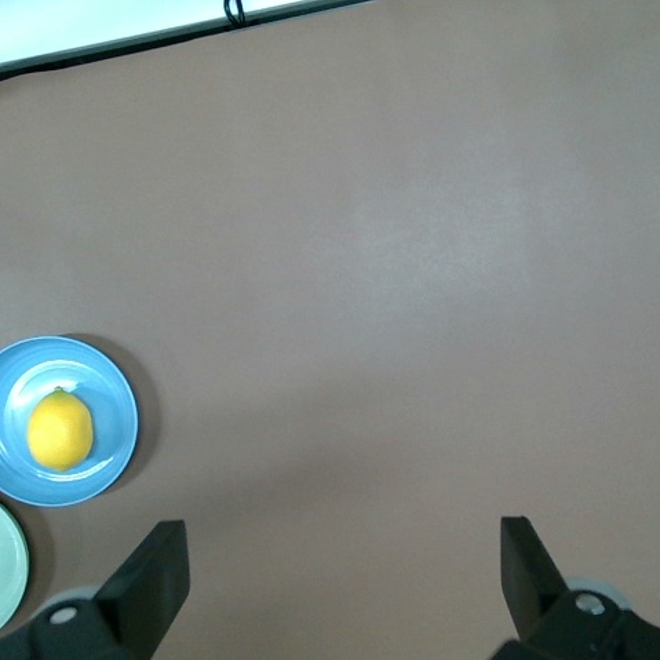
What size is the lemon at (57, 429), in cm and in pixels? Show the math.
True size ≈ 7.7 cm
Endpoints: (36, 408), (86, 458)
Size in the image = √((86 - 36)² + (458 - 408)²) = 71 px
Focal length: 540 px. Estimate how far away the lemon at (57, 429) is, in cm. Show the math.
Distance = focal length × true size / size in the image = 540 × 7.7 / 71 = 58.6 cm
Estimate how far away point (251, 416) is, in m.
0.635
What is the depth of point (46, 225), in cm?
62.4
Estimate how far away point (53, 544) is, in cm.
63.4
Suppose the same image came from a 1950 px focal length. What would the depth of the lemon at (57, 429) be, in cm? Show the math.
Distance = focal length × true size / size in the image = 1950 × 7.7 / 71 = 211.5 cm
